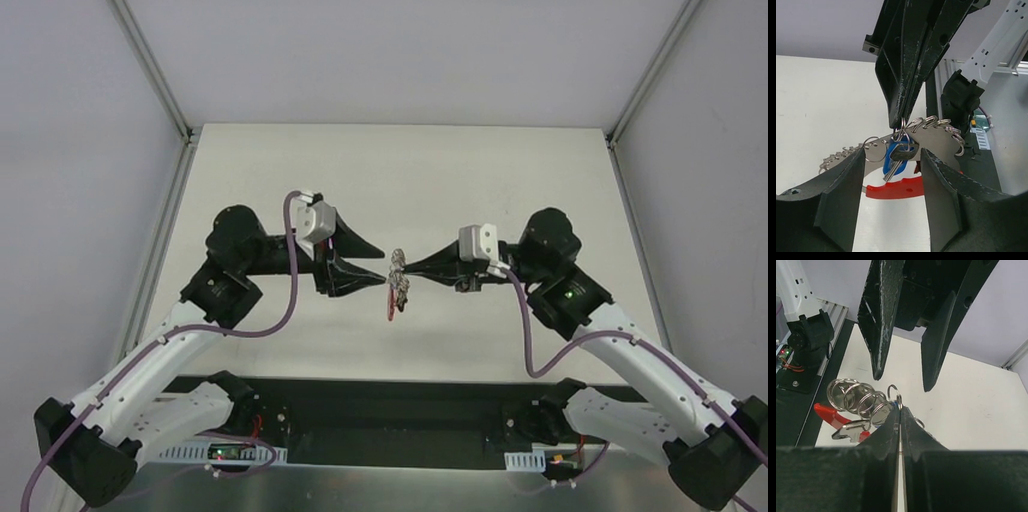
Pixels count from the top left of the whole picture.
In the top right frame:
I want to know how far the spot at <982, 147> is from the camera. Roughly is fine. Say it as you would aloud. Five hundred forty-five millimetres.
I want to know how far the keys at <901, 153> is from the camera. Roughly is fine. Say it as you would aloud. One hundred seventy-seven millimetres.
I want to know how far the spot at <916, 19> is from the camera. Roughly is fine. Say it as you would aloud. One hundred sixty-two millimetres.
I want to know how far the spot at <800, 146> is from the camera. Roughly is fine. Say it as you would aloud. Five hundred three millimetres.
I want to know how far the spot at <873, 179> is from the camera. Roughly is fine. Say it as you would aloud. Four hundred sixty-three millimetres.
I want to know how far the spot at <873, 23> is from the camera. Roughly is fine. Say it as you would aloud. Six hundred ninety-one millimetres.
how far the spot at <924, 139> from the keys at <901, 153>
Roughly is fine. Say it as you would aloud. Twenty-three millimetres.
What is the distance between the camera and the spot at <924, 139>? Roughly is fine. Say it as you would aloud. One hundred seventy-eight millimetres.
